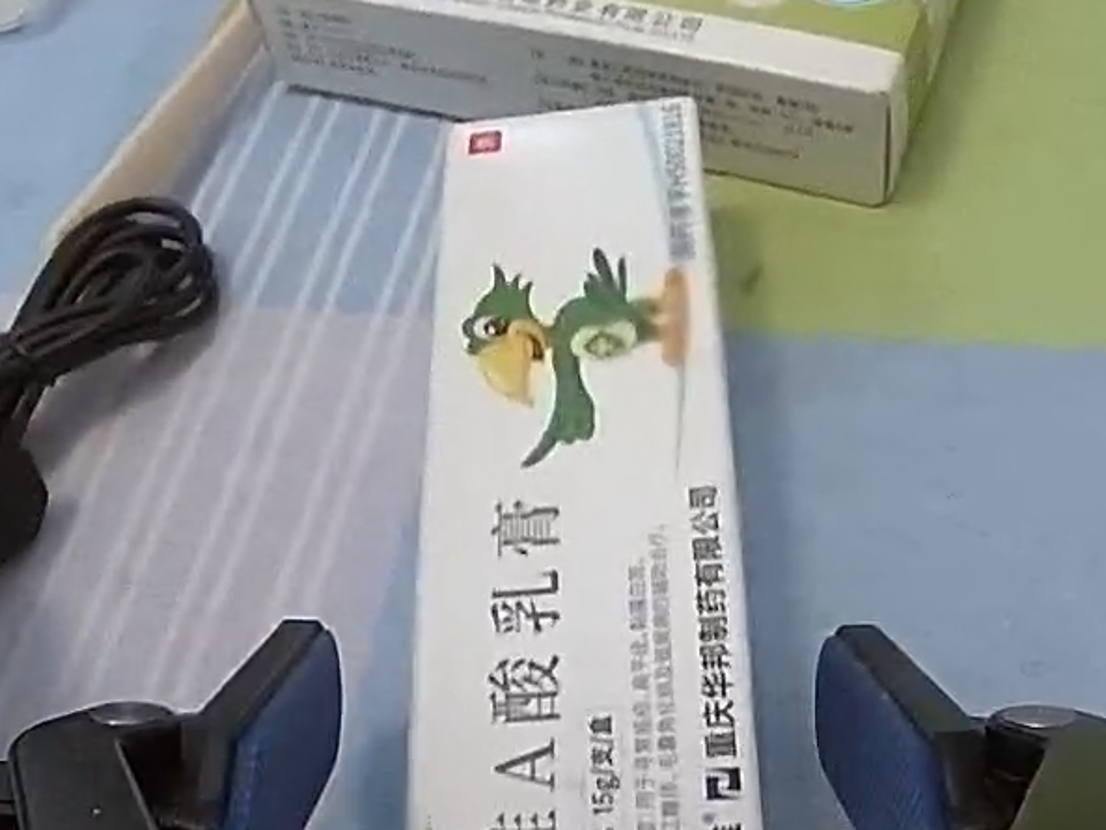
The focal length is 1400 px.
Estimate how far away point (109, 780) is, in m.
0.09
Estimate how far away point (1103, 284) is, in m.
0.21
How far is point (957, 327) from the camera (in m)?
0.21
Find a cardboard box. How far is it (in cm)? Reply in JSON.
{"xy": [584, 825], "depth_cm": 12.5}
